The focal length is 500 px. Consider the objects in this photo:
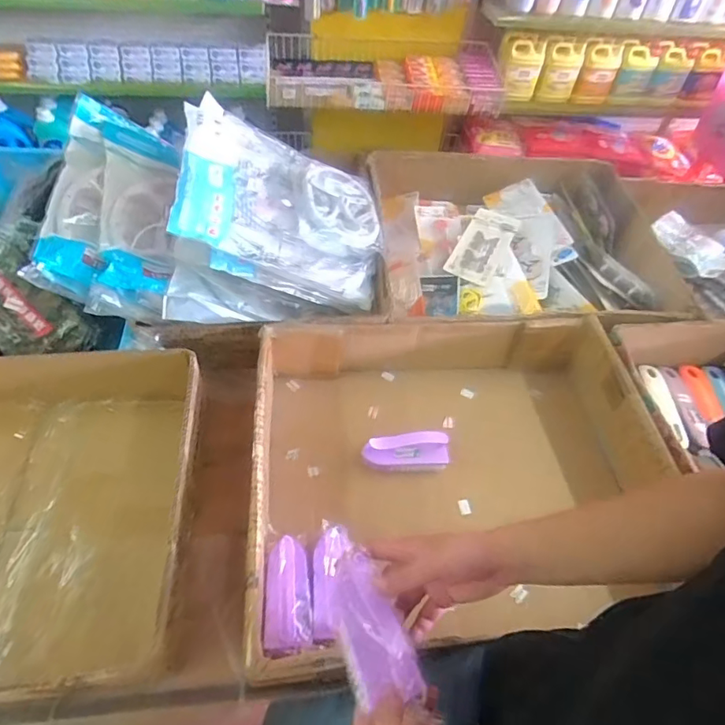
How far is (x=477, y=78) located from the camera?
6.184 feet

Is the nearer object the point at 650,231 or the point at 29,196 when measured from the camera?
the point at 29,196

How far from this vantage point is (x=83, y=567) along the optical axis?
67.7 centimetres

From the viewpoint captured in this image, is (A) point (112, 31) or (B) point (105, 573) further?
(A) point (112, 31)

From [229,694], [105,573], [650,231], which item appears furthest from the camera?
[650,231]

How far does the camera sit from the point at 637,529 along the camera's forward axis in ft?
1.52

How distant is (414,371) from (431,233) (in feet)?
1.06

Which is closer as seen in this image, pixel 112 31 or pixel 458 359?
pixel 458 359

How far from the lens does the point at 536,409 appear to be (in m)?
0.92

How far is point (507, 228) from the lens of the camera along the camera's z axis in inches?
41.04

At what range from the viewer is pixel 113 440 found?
2.616 feet

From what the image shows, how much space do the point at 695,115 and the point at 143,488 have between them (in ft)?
8.58

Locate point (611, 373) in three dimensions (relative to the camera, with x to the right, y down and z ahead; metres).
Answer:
(0.409, 0.019, 0.822)

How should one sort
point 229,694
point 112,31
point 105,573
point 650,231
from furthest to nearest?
point 112,31, point 650,231, point 105,573, point 229,694

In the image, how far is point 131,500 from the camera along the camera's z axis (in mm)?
746

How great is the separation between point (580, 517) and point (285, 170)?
805 millimetres

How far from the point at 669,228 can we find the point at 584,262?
0.25m

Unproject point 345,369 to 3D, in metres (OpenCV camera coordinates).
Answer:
(-0.031, 0.014, 0.914)

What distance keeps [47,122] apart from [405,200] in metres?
1.68

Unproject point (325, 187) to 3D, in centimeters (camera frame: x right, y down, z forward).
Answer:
(-7.0, -33.2, 95.1)

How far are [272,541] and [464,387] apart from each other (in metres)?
0.44

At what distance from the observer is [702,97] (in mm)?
2038

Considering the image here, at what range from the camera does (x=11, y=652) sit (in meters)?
0.60
